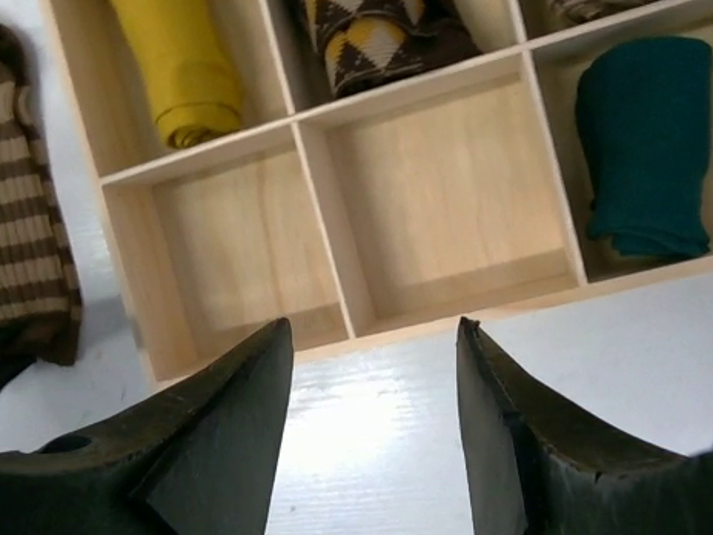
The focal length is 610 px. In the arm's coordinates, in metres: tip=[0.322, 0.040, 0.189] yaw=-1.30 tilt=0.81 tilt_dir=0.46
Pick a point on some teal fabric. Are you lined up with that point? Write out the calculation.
Teal fabric: at (646, 94)
Going straight down, the gripper lands at: (452, 268)
Gap right in the image ≈ 0.086 m
Gap up in the image ≈ 0.080 m
Image right, in the arm's axes = (cos(yaw), sin(yaw)) = (cos(-1.30), sin(-1.30)) = (0.267, -0.964)
Image up, in the arm's axes = (-sin(yaw), cos(yaw)) = (0.964, 0.267)
Move = gap right × image right + gap up × image up = 0.086 × (0.267, -0.964) + 0.080 × (0.964, 0.267) = (0.100, -0.062) m
Goal = tip + move = (0.322, 0.040) + (0.100, -0.062) = (0.422, -0.022) m
Length of the move = √(0.100² + (-0.062)²) = 0.118 m
Lined up (within 0.02 m)? 0.118 ≥ 0.02, so no
